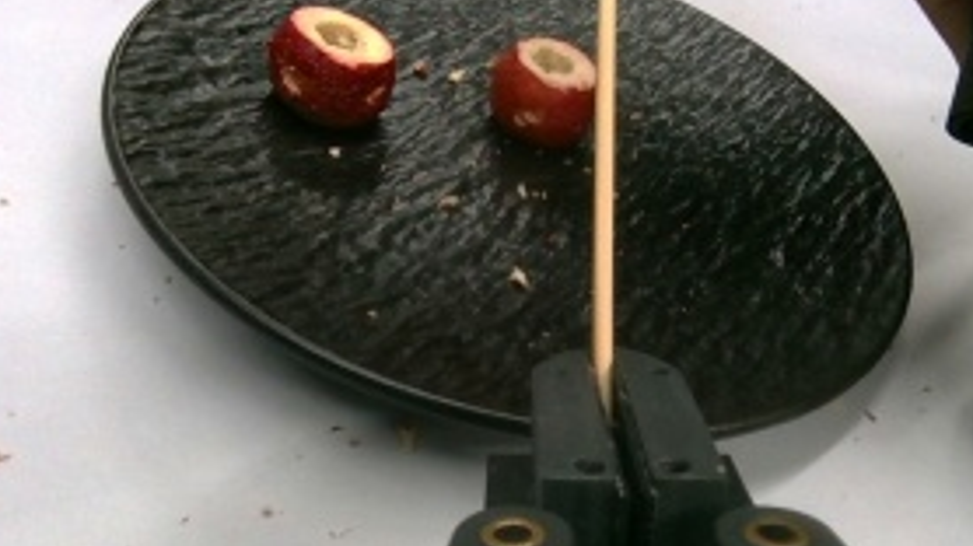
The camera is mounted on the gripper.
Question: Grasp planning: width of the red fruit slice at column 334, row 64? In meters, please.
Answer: 0.030

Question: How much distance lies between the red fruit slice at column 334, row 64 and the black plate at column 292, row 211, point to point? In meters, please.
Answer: 0.041

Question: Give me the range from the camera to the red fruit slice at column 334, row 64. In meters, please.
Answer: 0.182

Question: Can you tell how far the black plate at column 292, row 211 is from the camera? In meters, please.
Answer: 0.169

